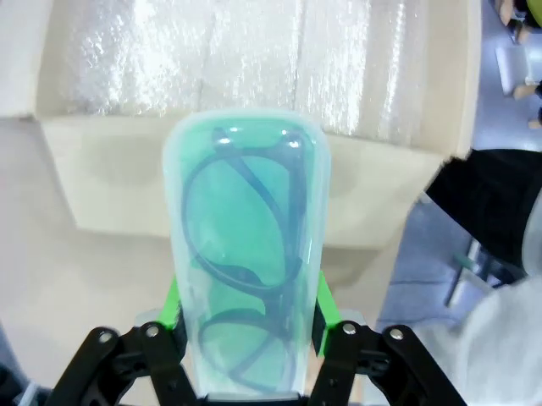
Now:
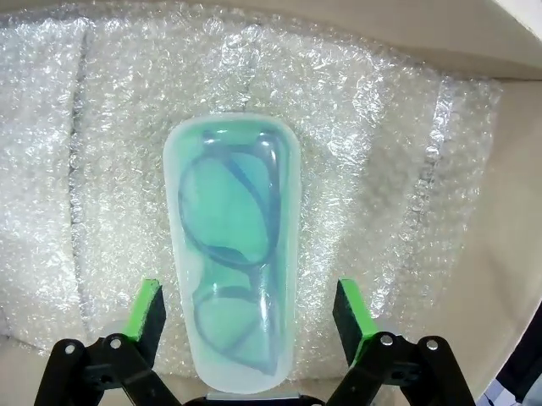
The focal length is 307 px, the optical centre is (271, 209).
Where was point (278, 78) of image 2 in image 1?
out of view
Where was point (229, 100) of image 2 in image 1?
out of view
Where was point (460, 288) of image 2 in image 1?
[434, 39]
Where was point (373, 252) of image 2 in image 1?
[383, 36]
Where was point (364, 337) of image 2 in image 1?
on the gripper
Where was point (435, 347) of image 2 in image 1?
on the gripper
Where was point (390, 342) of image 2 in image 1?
on the gripper
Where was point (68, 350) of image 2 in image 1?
on the gripper
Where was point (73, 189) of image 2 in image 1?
out of view
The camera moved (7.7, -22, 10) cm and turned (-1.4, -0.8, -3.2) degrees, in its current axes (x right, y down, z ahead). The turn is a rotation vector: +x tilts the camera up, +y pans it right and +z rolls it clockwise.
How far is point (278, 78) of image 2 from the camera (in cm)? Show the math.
Same point in image 1: out of view, so can't triangulate
Estimated depth ≈ 14.2 cm
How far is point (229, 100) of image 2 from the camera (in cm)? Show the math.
Same point in image 1: out of view, so can't triangulate
Estimated depth ≈ 14.3 cm
